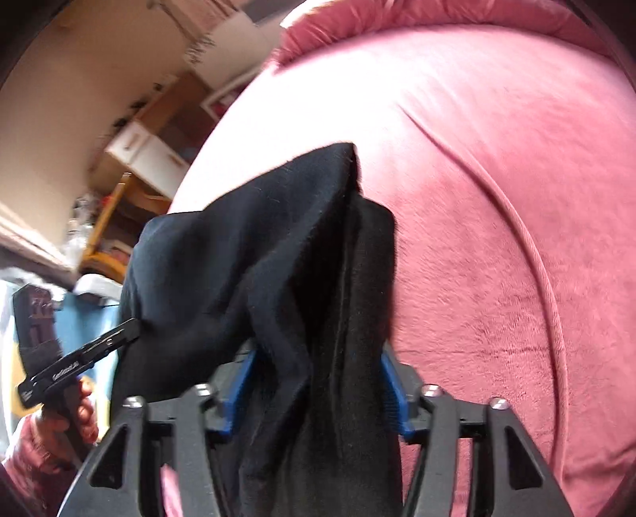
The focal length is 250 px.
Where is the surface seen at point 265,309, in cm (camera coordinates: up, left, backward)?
(-1.4, 2.2, -10.7)

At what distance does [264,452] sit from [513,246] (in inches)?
6.93

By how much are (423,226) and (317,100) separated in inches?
11.21

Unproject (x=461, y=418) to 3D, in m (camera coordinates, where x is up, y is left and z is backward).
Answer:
(-0.047, -0.049, -0.061)

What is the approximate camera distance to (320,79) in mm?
346

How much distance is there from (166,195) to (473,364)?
146.4 cm

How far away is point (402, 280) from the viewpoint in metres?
0.138

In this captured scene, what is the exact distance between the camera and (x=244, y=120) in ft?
1.368

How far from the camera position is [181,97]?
4.055ft

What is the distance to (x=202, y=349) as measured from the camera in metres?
0.135

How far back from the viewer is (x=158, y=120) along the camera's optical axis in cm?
106.7

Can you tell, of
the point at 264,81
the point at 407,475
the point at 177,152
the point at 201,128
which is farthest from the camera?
the point at 201,128

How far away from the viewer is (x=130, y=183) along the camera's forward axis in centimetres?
91.4

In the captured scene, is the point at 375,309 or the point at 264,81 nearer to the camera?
the point at 375,309

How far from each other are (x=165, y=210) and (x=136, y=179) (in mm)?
258

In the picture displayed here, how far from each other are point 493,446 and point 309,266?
10.3 cm

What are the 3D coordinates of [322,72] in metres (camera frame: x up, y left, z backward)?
(0.415, -0.014, -0.367)

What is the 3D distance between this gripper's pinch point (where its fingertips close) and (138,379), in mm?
165

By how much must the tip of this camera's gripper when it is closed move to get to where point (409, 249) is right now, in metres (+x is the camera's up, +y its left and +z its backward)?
(0.053, -0.057, -0.014)

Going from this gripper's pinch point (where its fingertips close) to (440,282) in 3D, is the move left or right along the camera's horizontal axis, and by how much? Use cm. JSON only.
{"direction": "right", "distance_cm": 7.0}

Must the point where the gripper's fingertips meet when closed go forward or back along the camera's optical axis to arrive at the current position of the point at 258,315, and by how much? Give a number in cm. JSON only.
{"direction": "back", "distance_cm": 2.1}

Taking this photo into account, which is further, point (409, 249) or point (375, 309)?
point (409, 249)

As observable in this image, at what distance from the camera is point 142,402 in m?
0.059

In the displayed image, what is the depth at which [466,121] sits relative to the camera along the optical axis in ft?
0.527

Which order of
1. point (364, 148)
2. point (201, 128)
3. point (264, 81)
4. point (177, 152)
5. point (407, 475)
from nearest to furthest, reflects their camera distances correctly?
point (407, 475) < point (364, 148) < point (264, 81) < point (177, 152) < point (201, 128)

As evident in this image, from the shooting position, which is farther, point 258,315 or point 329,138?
point 329,138

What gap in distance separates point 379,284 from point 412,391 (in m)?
0.058
